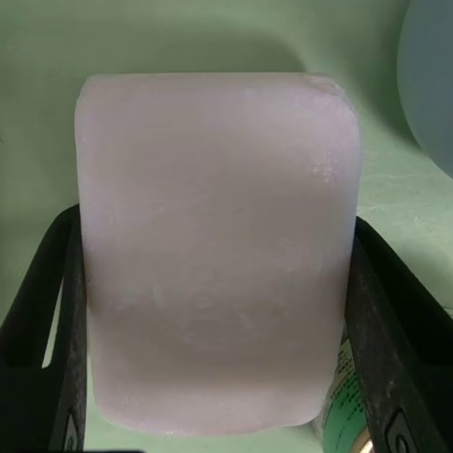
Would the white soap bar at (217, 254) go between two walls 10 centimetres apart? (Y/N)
Y
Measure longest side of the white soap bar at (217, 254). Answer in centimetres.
I'd guess 8.6 centimetres.
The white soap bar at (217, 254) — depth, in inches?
Roughly 4.2 inches.
